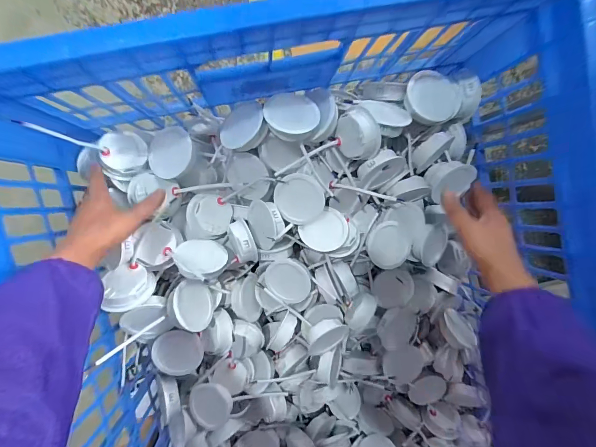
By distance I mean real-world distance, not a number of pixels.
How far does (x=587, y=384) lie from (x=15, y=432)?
38.3 cm

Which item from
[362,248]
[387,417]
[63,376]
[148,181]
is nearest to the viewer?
[63,376]

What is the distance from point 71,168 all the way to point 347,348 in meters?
0.54

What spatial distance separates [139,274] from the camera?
41.8 centimetres

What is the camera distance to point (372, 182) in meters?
0.46

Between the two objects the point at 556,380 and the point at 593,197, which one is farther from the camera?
the point at 593,197

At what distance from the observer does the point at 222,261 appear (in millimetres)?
447

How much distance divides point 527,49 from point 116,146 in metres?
0.52

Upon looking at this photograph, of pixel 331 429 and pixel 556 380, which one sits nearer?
pixel 556 380

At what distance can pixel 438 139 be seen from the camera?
17.18 inches

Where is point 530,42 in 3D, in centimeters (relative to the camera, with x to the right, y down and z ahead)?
(26.0, -20.3, 34.7)

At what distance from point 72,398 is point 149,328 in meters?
0.20

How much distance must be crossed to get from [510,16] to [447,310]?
45.3 cm

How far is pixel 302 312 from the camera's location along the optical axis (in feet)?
1.71

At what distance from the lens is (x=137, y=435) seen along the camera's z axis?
44.5 cm

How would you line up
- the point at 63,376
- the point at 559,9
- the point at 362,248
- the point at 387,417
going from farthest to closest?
the point at 387,417, the point at 362,248, the point at 559,9, the point at 63,376

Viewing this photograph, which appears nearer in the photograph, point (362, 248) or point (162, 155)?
point (162, 155)

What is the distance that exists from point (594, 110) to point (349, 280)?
0.35m

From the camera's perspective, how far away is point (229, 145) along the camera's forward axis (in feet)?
1.34

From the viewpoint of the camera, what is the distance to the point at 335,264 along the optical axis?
1.703 ft

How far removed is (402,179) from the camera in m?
0.47

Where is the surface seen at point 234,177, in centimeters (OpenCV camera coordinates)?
(-9.7, -7.0, 47.1)

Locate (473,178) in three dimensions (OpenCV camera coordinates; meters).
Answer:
(0.270, -0.070, 0.477)
